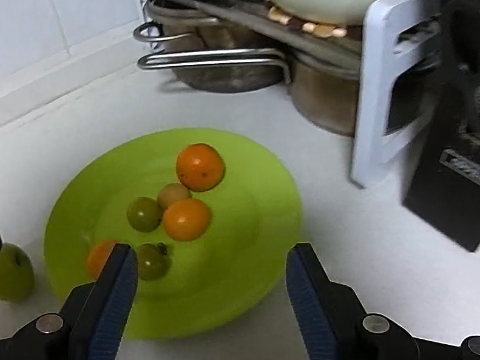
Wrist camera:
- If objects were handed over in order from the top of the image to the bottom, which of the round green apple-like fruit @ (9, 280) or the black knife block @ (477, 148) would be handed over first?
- The black knife block
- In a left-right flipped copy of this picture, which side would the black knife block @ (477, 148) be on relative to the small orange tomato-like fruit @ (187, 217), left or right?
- Left
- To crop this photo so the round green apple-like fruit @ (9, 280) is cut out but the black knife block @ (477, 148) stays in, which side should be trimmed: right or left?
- Left
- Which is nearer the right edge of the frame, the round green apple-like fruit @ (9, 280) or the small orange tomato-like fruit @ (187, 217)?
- The small orange tomato-like fruit
